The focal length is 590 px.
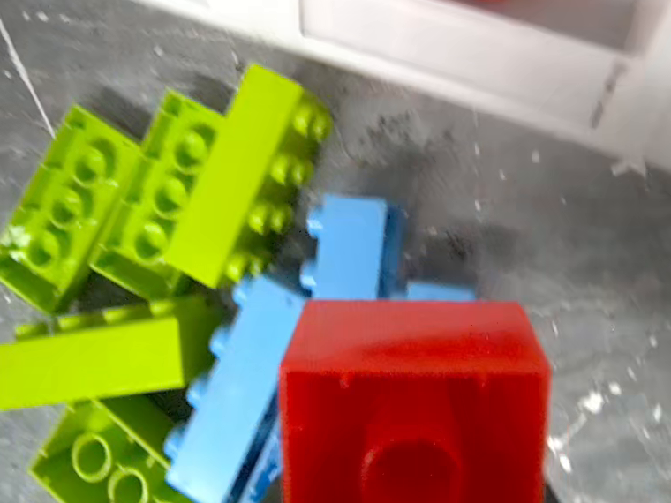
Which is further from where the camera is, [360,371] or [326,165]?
[326,165]

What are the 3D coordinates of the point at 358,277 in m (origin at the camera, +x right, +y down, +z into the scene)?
(0.008, 0.006, 0.176)

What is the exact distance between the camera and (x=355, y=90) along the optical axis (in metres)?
0.206

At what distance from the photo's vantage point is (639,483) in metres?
0.185

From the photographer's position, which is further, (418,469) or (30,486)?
(30,486)

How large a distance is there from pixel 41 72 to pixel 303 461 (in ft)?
0.715

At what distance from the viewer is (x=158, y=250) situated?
0.717ft

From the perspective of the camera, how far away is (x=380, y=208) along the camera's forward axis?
173 millimetres

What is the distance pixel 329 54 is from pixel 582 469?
0.478ft

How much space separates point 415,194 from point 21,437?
16.6 cm

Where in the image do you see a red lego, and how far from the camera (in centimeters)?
(410, 457), 7.3 centimeters

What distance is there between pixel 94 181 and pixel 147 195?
0.063 ft

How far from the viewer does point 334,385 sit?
7.3 centimetres

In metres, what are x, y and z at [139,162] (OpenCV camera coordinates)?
(-0.066, -0.030, 0.215)

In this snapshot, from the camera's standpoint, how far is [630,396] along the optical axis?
185 millimetres

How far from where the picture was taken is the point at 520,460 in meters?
0.072

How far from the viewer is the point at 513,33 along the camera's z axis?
0.148m

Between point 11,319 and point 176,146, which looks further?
point 11,319
